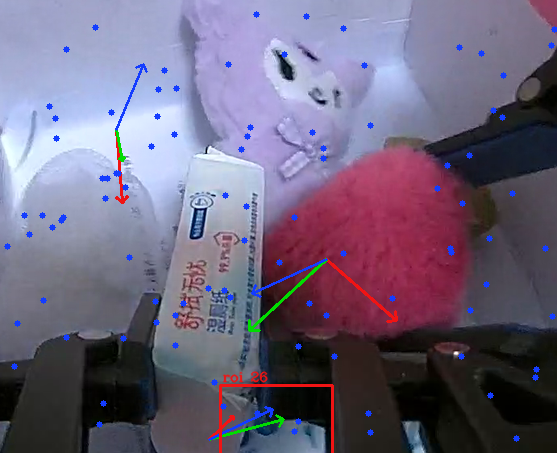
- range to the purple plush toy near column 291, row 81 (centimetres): 21.4
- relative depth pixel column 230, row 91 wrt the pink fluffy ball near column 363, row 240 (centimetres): 6.6
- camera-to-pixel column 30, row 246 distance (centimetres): 17.8
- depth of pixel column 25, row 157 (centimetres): 24.6
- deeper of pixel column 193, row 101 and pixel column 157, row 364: pixel column 193, row 101
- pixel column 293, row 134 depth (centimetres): 21.0
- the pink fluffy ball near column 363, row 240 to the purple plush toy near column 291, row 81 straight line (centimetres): 9.2
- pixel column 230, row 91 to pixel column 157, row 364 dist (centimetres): 12.2
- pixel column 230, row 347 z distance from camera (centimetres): 11.9
